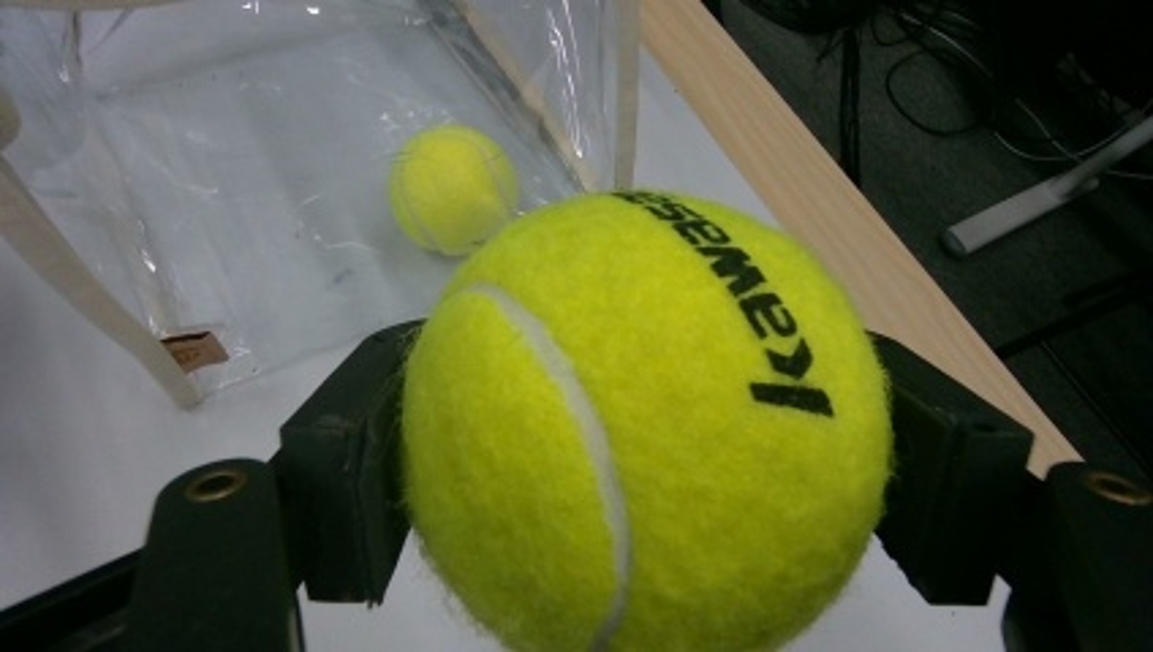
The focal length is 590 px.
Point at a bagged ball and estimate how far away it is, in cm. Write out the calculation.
Location: (452, 188)
Endpoints: (403, 229), (497, 147)
Size in pixels = √((497 − 403)² + (229 − 147)²) = 125 px
Real size ≈ 6.2 cm
Distance from the camera = focal length × real size ÷ size in pixels = 590 × 6.2 ÷ 125 = 29.3 cm
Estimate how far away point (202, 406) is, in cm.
27.9
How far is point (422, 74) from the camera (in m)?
0.386
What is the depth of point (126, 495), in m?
0.259
